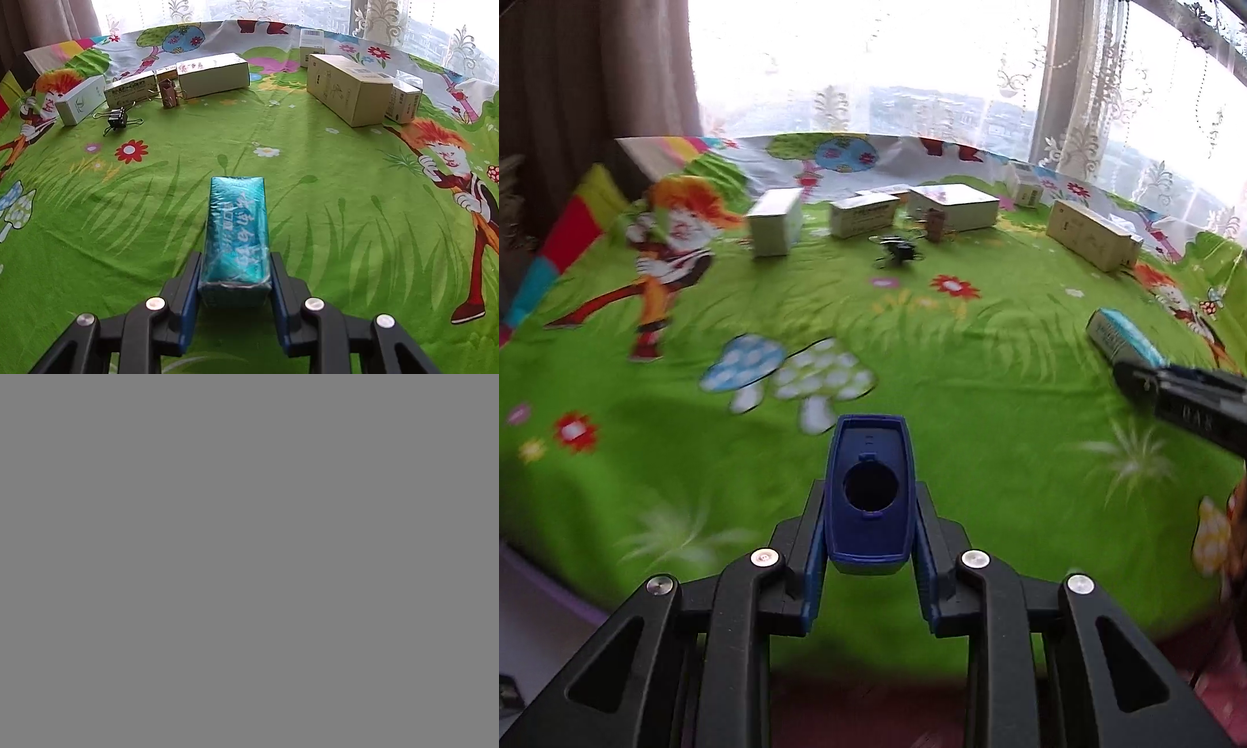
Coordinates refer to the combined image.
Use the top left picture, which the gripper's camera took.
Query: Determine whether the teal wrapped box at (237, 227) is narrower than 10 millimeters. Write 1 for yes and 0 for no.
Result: 0
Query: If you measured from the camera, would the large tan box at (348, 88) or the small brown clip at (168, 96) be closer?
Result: The large tan box
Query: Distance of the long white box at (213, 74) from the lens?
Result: 268 millimeters
